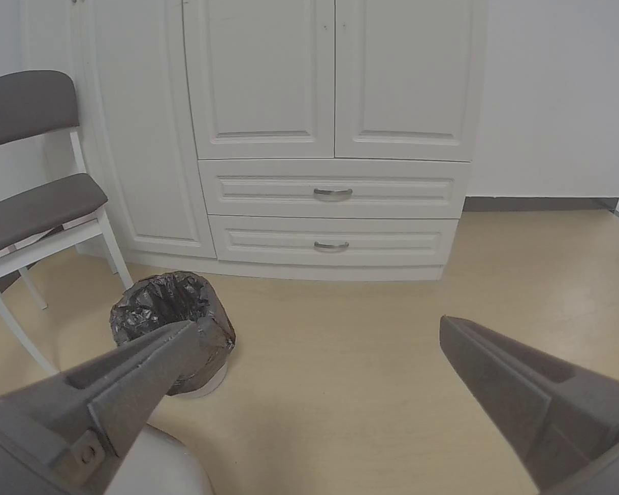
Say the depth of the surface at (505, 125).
I'd estimate 100.5cm.
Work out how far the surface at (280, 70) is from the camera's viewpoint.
54.6cm from the camera.
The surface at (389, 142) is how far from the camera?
63.2cm from the camera.
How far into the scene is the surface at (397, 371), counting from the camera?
64.7cm, roughly.
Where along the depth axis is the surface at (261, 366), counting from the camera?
Depth: 67.6cm.
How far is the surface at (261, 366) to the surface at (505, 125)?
~143.7cm
